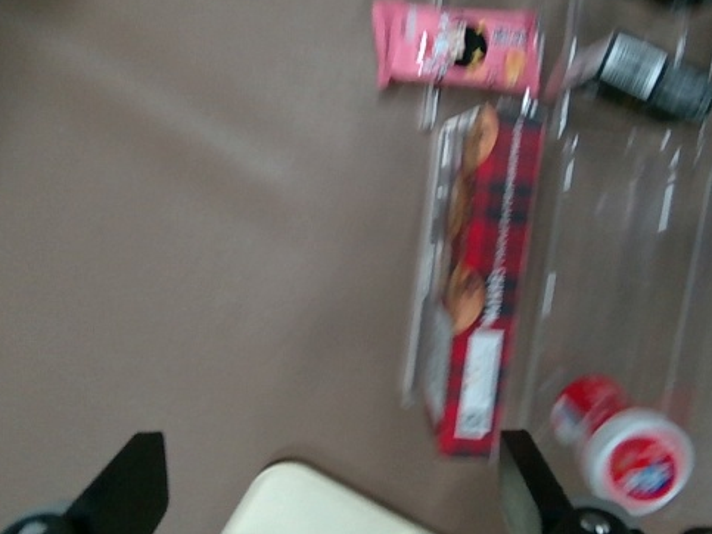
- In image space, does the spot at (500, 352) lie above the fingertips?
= yes
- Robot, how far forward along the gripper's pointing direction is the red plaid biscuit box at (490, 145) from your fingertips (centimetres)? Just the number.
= 21.9
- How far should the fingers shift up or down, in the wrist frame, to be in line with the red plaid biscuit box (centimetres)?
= 8.7 up
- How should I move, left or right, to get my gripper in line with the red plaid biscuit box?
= right
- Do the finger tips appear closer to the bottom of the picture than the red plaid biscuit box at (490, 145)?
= yes
